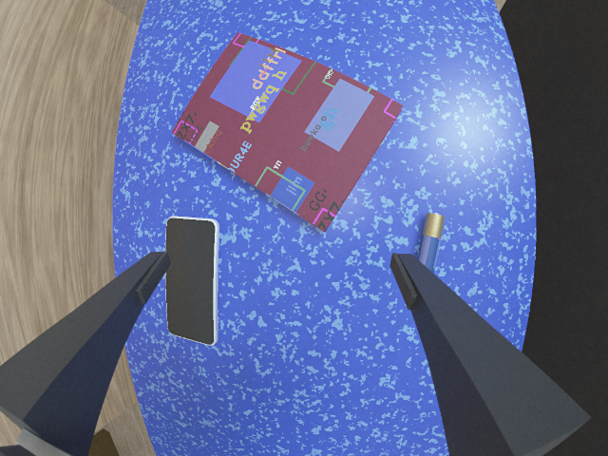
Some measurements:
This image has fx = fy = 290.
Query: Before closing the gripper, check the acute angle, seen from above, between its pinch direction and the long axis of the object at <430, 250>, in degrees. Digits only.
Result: 80
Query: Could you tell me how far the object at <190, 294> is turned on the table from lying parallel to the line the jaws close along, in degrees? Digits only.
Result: 86
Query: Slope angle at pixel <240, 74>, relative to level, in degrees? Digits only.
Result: 0
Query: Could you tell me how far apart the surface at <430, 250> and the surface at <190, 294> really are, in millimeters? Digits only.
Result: 255
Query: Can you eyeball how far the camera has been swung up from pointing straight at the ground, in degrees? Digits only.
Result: 12
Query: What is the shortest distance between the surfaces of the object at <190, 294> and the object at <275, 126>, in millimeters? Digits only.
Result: 54
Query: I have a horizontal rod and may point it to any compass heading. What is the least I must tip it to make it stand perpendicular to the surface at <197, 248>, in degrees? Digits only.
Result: 90
